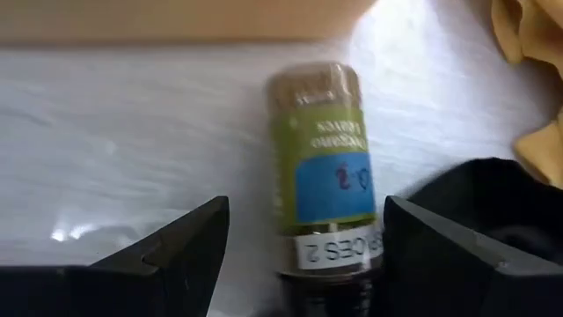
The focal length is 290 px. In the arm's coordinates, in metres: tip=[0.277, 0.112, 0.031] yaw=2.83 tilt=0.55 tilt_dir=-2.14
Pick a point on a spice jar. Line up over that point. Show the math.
Spice jar: pixel (321, 163)
Going straight down, the gripper lands at: (309, 210)
Gap right in the picture: about 0.005 m
Gap up in the picture: about 0.018 m
Picture right, in the arm's axes = (cos(yaw), sin(yaw)) = (cos(2.83), sin(2.83)) = (-0.952, 0.307)
Picture up, in the arm's axes = (-sin(yaw), cos(yaw)) = (-0.307, -0.952)
Move = gap right * picture right + gap up * picture up = 0.005 * (-0.952, 0.307) + 0.018 * (-0.307, -0.952) = (-0.010, -0.016) m
New position = tip + move = (0.277, 0.112) + (-0.010, -0.016) = (0.267, 0.096) m
Distance to move = sqrt((-0.010)^2 + (-0.016)^2) = 0.019 m
Lined up before moving (within 0.02 m)? 0.019 < 0.02, so yes
